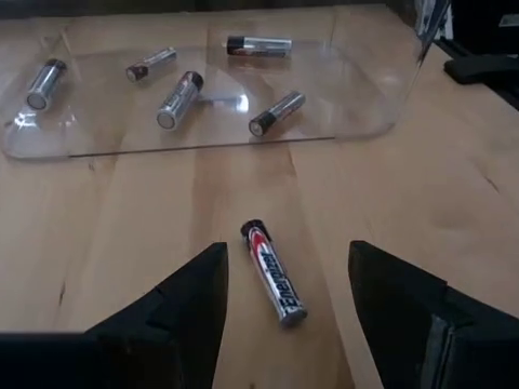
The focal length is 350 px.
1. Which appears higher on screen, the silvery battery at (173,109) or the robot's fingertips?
the silvery battery at (173,109)
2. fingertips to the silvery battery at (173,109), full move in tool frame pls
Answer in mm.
left by 58 mm, up by 33 mm, forward by 121 mm
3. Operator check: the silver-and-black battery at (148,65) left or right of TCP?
left
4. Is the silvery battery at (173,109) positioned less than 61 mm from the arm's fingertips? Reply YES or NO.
NO
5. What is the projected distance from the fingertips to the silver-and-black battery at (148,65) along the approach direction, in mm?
178 mm
